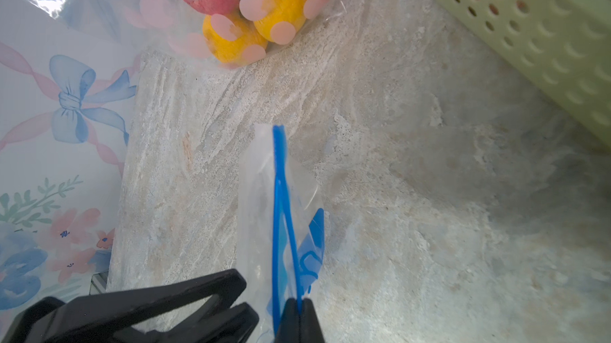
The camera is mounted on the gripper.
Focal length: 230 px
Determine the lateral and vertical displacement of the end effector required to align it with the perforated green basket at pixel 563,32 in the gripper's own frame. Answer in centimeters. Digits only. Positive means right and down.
(11.6, -9.9)
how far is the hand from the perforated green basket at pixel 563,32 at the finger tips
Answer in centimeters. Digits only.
16.2
